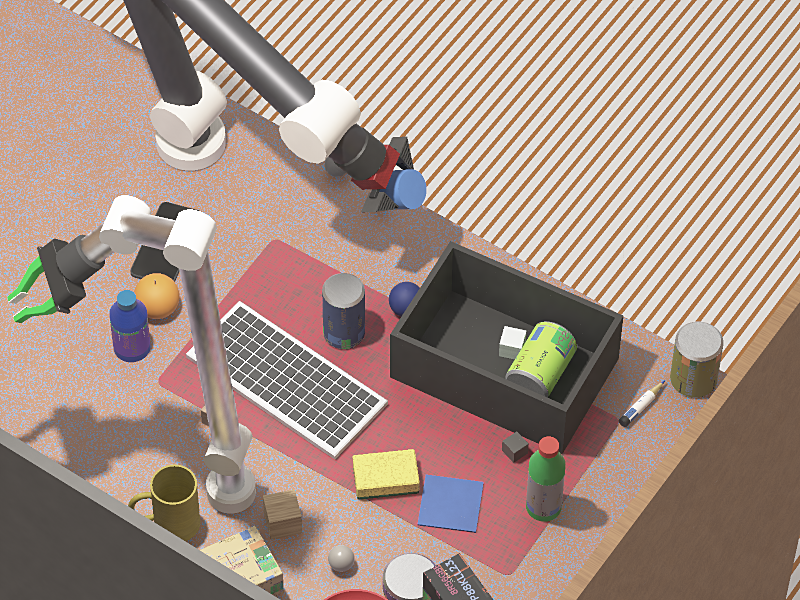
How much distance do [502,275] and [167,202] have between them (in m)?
0.583

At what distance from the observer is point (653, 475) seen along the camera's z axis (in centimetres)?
415.5

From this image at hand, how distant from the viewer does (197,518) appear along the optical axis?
4.716 metres

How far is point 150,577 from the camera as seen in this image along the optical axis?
4462 mm

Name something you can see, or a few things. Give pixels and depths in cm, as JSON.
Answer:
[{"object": "marker", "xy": [640, 405], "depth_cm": 485.8}, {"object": "keyboard", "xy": [295, 382], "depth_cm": 488.1}]

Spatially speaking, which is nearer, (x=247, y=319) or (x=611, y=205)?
(x=247, y=319)

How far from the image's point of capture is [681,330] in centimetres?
482.6

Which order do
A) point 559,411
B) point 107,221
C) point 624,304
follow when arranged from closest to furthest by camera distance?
point 107,221
point 559,411
point 624,304

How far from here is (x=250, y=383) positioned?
4.875 m

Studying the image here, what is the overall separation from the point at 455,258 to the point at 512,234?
105.0 cm

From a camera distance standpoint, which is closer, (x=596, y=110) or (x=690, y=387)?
(x=690, y=387)

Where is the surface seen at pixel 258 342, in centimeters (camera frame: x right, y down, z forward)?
(-22.2, 6.7, 492.0)

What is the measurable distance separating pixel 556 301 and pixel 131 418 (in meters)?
0.683

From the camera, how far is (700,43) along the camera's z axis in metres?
6.231

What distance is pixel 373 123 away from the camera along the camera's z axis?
6.110 m

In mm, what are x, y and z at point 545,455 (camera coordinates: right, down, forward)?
(214, 229, 4626)

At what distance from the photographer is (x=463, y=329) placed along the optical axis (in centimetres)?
495.3

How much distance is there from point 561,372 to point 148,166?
0.790 m
